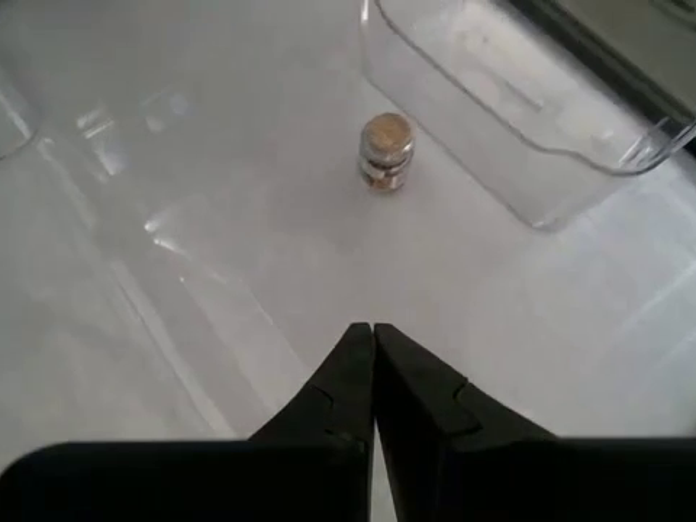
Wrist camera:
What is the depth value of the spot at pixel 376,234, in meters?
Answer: approximately 0.375 meters
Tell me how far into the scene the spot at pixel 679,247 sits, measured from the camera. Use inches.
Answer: approximately 14.8 inches
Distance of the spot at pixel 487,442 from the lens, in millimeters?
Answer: approximately 56 millimeters
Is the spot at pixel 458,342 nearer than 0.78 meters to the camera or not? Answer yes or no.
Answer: yes
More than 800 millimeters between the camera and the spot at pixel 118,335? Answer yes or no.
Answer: no
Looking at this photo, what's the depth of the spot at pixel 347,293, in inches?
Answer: approximately 14.1 inches
